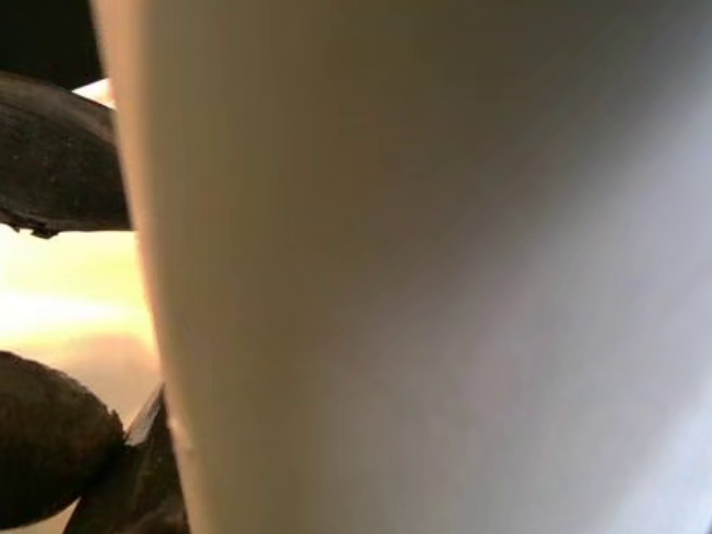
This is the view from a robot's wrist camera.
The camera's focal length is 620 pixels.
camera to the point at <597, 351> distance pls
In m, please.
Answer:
approx. 0.05 m
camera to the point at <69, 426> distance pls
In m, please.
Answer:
approx. 0.07 m
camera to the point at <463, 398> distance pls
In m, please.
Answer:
approx. 0.05 m
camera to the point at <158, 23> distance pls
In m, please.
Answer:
approx. 0.04 m
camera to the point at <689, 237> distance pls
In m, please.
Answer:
approx. 0.05 m
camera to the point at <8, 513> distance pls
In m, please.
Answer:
approx. 0.06 m
